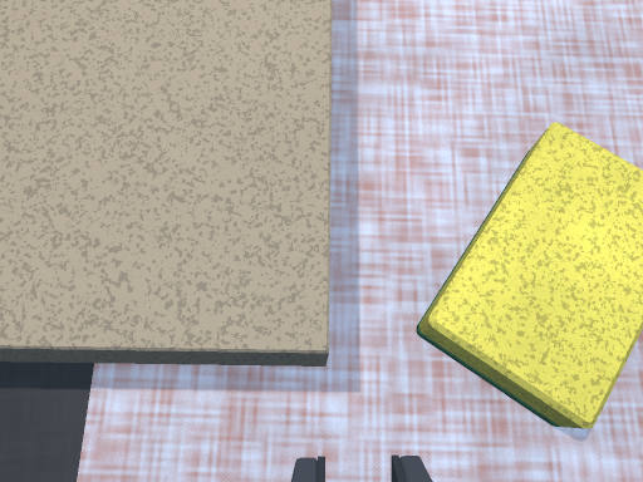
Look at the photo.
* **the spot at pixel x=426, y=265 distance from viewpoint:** 21.3 cm.
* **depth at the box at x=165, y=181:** 16.7 cm.
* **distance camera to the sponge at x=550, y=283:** 18.4 cm.
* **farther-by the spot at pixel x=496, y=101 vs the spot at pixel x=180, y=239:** 7.5 cm.
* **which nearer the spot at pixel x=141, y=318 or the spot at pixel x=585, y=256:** The spot at pixel x=141, y=318.
